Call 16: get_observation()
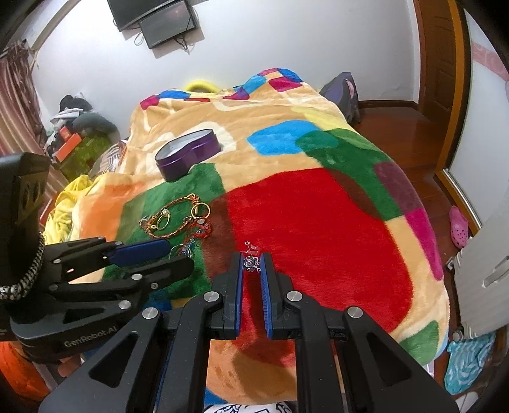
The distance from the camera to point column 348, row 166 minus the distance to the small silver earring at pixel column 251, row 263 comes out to 69mm.
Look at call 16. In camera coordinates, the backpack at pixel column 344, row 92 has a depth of 1083mm.
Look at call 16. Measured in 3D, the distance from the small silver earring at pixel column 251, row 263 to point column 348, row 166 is 150mm.
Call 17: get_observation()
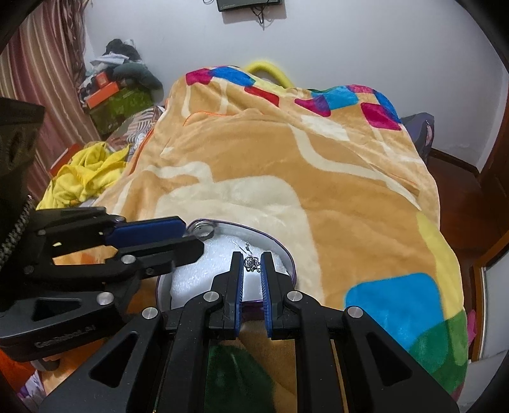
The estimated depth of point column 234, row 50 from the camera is 1012mm.
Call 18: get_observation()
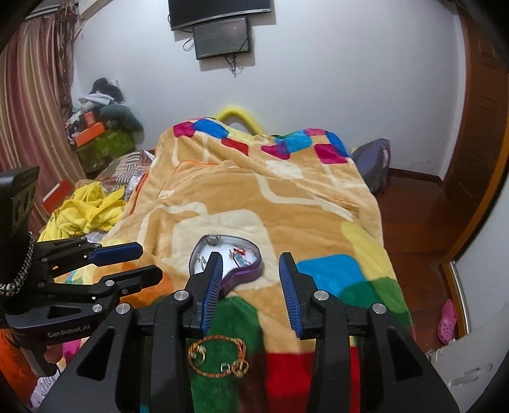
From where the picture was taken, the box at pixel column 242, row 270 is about 244mm away.
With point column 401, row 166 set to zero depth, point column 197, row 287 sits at -1274mm.
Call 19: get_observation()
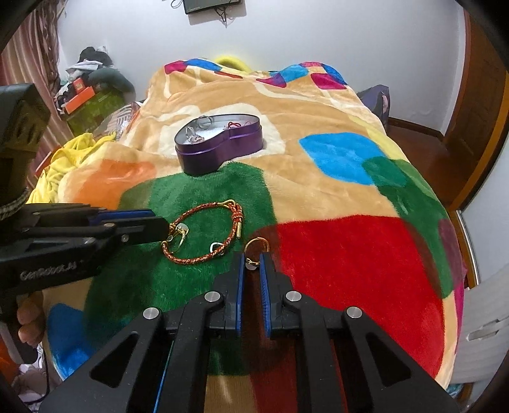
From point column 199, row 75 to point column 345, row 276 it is 680mm.
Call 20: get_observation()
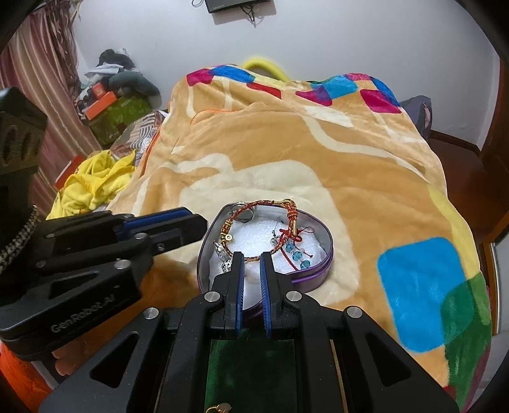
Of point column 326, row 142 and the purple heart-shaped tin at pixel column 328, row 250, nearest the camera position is the purple heart-shaped tin at pixel column 328, row 250.
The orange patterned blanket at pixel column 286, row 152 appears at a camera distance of 228mm.
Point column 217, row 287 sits 87mm from the camera.
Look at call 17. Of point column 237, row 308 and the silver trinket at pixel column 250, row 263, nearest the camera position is point column 237, row 308.
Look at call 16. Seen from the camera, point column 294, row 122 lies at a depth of 282mm.
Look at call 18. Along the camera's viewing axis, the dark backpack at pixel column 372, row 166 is 1138mm out.
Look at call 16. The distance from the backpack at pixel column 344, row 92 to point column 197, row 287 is 1481mm.
